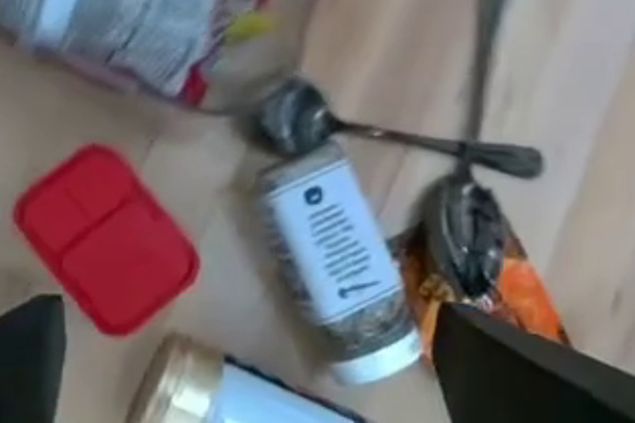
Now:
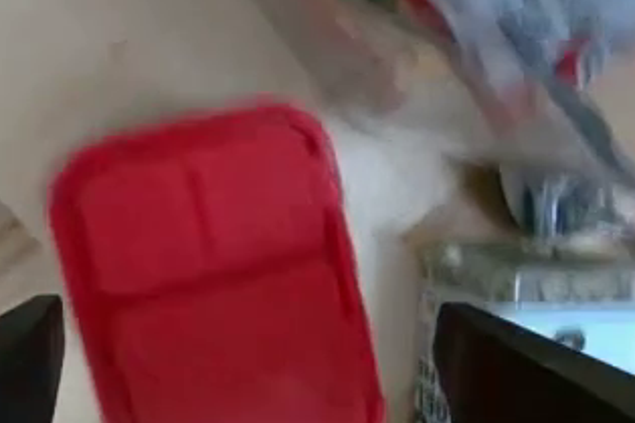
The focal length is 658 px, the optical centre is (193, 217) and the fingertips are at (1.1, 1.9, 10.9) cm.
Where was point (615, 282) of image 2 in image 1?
[326, 155]
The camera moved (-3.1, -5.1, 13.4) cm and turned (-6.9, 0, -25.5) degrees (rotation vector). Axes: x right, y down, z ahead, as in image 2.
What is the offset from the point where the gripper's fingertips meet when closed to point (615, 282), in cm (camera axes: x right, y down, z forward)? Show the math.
Match in image 1: (326, 155)
Lens distortion: small
Corrected for the turn = (326, 155) rotated by (6.9, 0, 25.5) degrees = (359, 141)
Disparity in x = 359 - 615 = -256 px
Pixels from centre = 359 - 193 = 166 px
Depth = (focal length * move right - pixels from centre * move ahead) / disparity = (658 * (-3.1) - 166 * 13.4) / (-256) = (-2039.8 - 2224.4) / (-256) = -4264.2 / (-256) = 16.7 cm
Right of the camera ≈ 10.9 cm
Down from the camera ≈ 1.6 cm
From the fingertips = (right, down, depth) - fingertips = (10.9, 1.6, 16.7) - (1.1, 1.9, 10.9) = (9.8, -0.3, 5.8) cm
Between the fingers? no
